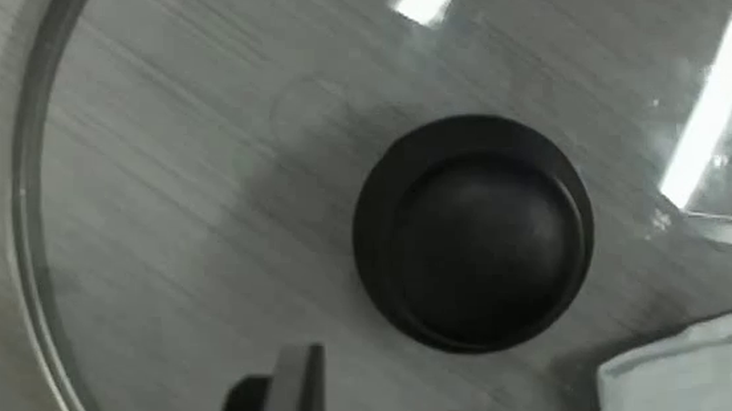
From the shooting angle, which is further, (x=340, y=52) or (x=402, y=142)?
(x=340, y=52)

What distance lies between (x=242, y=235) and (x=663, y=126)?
0.122m

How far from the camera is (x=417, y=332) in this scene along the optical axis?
0.734 ft

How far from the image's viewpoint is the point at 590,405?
0.279 metres

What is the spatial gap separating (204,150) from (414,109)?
2.32 inches

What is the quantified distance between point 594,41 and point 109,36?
13.2 cm

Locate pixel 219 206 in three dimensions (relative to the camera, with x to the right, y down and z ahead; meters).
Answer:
(-0.041, 0.000, 0.275)

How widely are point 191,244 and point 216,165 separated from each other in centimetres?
2.4

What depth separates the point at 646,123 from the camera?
0.270 m

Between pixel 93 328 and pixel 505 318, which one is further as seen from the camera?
pixel 93 328

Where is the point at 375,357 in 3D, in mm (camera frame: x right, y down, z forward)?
(3, 44, 279)

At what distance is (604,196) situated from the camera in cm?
27.2

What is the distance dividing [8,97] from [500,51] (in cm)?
13.5

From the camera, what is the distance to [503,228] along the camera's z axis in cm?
21.6

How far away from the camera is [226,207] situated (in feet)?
0.901

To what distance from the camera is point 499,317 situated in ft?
0.717

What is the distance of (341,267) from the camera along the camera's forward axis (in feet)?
0.905

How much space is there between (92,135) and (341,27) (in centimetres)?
7.5

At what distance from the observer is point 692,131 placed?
270 millimetres

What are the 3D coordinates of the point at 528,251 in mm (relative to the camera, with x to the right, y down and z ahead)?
(36, 10, 217)

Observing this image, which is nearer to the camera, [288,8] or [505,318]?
[505,318]
